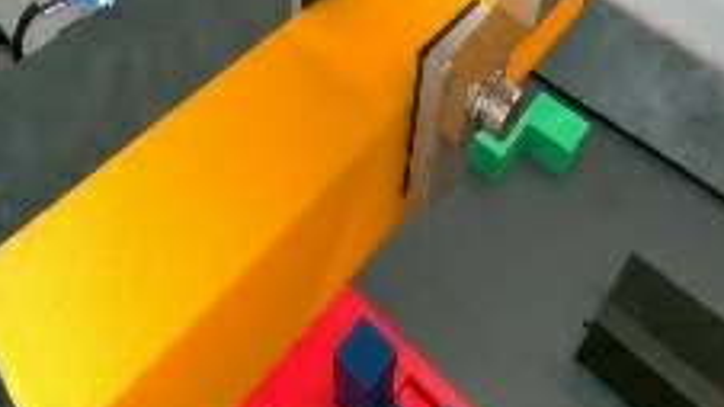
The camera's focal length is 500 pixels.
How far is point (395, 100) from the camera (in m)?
0.131
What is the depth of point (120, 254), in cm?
10.6
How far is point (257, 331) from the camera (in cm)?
12.1
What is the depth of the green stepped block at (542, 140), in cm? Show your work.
Physical span ~ 11.5 cm
Opposite edges: (484, 179), (578, 117)
Span in the image = sqrt((578 - 484)**2 + (179 - 117)**2) = 113 px
Distance = focal length * physical span / span in the image = 500 * 11.5 / 113 = 50.9 cm
